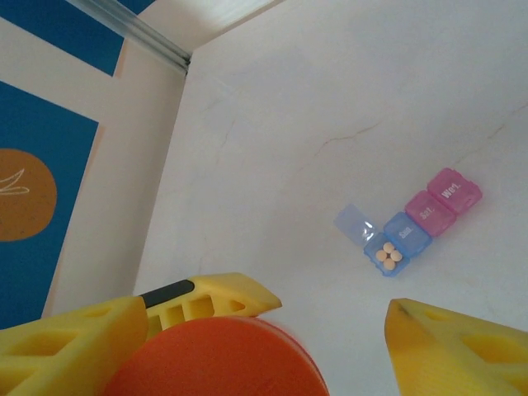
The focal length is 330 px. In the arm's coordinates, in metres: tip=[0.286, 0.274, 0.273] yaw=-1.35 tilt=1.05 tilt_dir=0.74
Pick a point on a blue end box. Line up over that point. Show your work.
Blue end box: at (404, 235)
Where the gripper would land: (267, 313)
Error right in the image: about -0.028 m (as if seen from straight overhead; perspective puts the point's pixel right of the landing spot)
Error up in the image: about 0.079 m
Image right, in the arm's axes = (cos(yaw), sin(yaw)) = (cos(-1.35), sin(-1.35)) = (0.219, -0.976)
Image up, in the arm's axes = (-sin(yaw), cos(yaw)) = (0.976, 0.219)
Move = error right * image right + error up * image up = -0.028 * (0.219, -0.976) + 0.079 * (0.976, 0.219) = (0.071, 0.045) m
Target = tip + move = (0.286, 0.274) + (0.071, 0.045) = (0.357, 0.319) m
Distance to move = sqrt(0.071^2 + 0.045^2) = 0.084 m
Lined up to begin with (within 0.02 m)? 0.084 >= 0.02, so no
